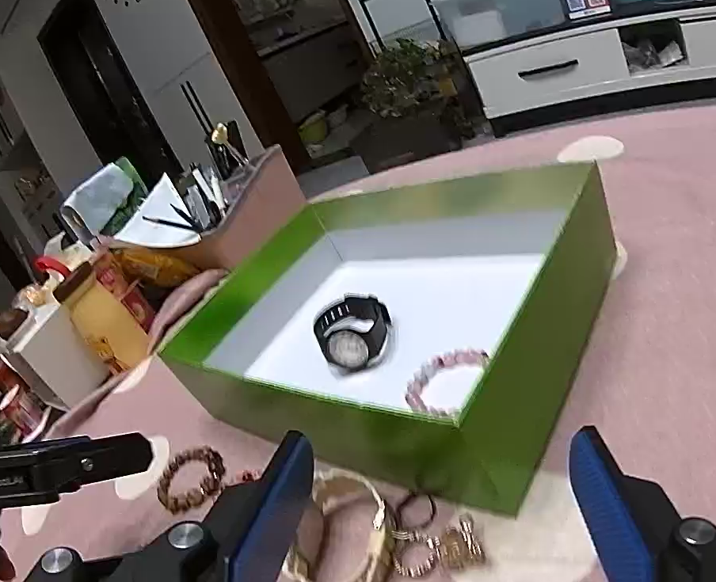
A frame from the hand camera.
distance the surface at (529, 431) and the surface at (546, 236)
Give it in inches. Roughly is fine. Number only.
7
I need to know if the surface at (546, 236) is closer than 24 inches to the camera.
Yep
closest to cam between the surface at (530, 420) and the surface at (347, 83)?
surface at (530, 420)
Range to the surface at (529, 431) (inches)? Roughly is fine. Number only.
8
